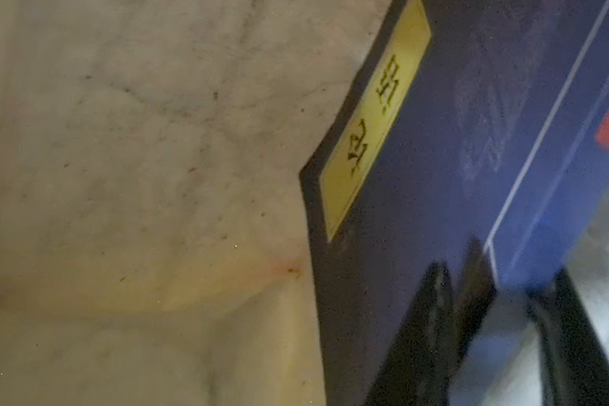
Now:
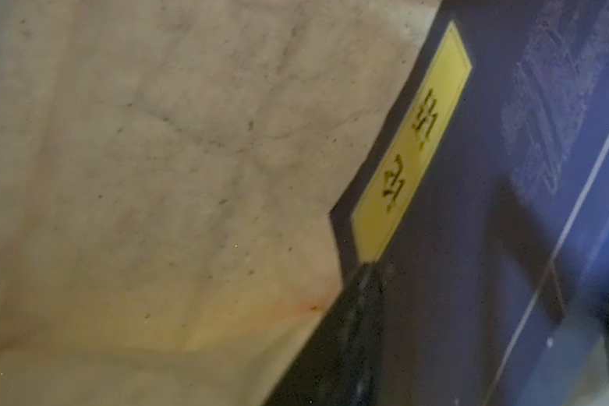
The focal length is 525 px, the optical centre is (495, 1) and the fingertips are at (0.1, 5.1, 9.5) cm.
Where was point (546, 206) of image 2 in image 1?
[489, 183]
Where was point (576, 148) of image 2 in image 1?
[518, 127]
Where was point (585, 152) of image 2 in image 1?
[526, 132]
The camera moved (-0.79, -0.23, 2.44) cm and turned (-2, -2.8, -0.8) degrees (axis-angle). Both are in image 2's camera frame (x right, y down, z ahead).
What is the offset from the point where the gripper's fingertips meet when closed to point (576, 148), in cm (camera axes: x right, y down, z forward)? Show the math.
Same point in image 1: (518, 127)
Lens distortion: small
With the camera's turn undone = (518, 127) rotated by (2, 2.8, 0.8) degrees = (542, 109)
Parallax in y = 109 - 148 = -39 px
Pixels from centre = 109 - 1 = 108 px
Depth = (focal length × move down - pixels from centre × move ahead) / parallax = (525 × (-0.23) - 108 × 2.44) / (-39) = (-120.75 - 263.52) / (-39) = -384.27 / (-39) = 9.9 cm
Right of the camera ≈ 1.5 cm
Down from the camera ≈ 2.6 cm
Offset = (right, down, depth) - fingertips = (1.5, 2.6, 9.9) - (0.1, 5.1, 9.5) = (1.4, -2.5, 0.4) cm
Between the fingers? no
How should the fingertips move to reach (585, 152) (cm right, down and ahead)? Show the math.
Same point in image 1: (526, 132)
Lens distortion: small
With the camera's turn undone = (526, 132) rotated by (2, 2.8, 0.8) degrees = (550, 114)
Parallax in y = 114 - 152 = -38 px
Pixels from centre = 114 - 1 = 113 px
Depth = (focal length × move down - pixels from centre × move ahead) / parallax = (525 × (-0.23) - 113 × 2.44) / (-38) = (-120.75 - 275.72) / (-38) = -396.47 / (-38) = 10.4 cm
Right of the camera ≈ 1.8 cm
Down from the camera ≈ 2.8 cm
Offset = (right, down, depth) - fingertips = (1.8, 2.8, 10.4) - (0.1, 5.1, 9.5) = (1.7, -2.3, 0.9) cm
Between the fingers? no
